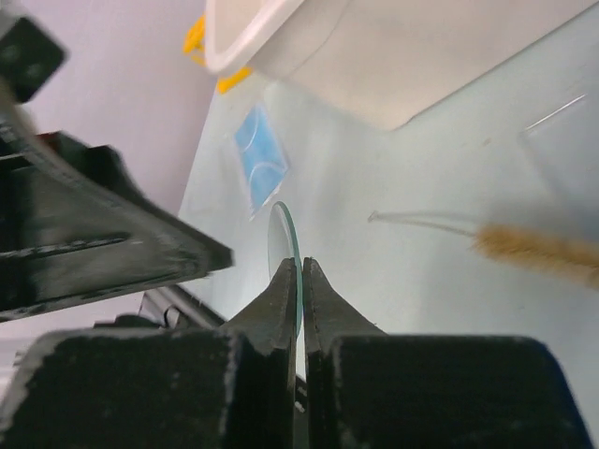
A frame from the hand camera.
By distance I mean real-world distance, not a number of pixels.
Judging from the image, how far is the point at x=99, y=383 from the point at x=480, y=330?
266 millimetres.
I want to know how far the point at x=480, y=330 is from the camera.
250 millimetres.
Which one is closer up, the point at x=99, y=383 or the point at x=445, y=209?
The point at x=99, y=383.
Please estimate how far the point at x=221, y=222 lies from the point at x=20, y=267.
438 millimetres.
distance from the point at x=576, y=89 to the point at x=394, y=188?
147 millimetres.
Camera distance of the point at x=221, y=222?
579 millimetres.
